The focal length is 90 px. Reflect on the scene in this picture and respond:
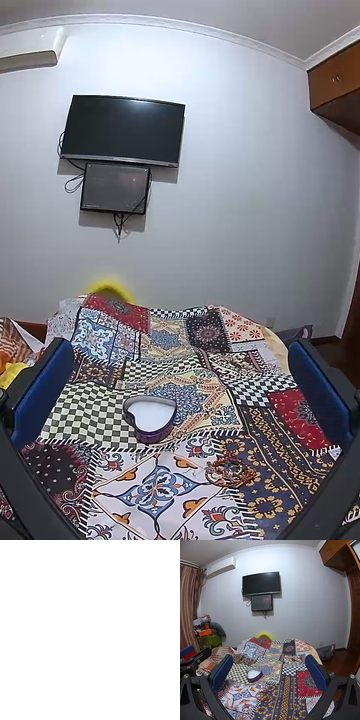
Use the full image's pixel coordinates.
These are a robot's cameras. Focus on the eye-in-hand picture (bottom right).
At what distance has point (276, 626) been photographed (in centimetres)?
164.6

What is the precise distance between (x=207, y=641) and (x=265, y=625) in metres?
1.245

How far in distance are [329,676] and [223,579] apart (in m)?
2.222

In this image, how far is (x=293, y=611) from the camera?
1.546 meters

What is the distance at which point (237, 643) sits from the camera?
181.1 cm

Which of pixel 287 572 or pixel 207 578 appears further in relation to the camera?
pixel 207 578

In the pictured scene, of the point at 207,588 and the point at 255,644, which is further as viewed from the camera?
the point at 207,588

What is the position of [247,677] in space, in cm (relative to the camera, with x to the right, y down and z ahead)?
(-12.7, 26.8, 42.5)

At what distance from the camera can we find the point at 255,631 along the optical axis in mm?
1711

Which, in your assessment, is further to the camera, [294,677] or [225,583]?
[225,583]

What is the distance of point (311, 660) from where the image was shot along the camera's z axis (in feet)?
0.330

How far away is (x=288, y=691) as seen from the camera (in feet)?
0.984

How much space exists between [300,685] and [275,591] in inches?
57.62

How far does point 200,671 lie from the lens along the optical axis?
0.586m

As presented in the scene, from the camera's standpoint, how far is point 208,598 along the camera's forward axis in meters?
1.649

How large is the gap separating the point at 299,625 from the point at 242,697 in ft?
5.061

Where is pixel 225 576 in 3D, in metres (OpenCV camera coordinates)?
(-1.034, -1.268, 1.504)
